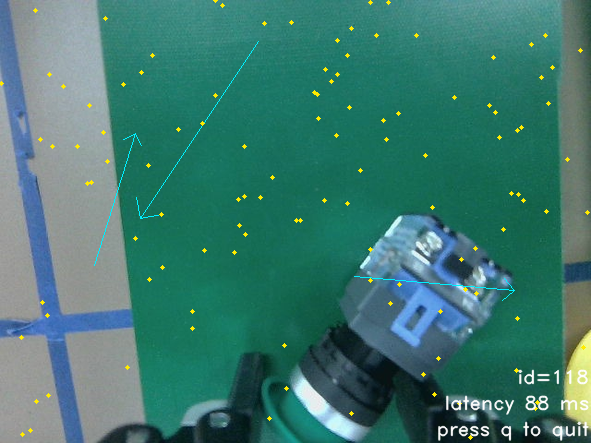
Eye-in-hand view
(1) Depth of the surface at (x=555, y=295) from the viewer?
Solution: 147 mm
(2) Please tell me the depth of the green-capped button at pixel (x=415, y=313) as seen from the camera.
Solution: 119 mm
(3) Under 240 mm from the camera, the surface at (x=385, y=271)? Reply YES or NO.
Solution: YES
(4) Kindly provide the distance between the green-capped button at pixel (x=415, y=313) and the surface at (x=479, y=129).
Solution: 67 mm
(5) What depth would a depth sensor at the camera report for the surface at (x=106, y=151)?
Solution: 218 mm
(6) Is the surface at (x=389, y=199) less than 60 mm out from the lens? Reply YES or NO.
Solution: NO
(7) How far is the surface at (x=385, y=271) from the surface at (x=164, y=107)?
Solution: 91 mm
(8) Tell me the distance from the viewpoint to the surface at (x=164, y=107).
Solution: 145 mm
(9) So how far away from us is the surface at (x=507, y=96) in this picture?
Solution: 141 mm
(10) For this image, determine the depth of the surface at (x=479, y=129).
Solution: 142 mm
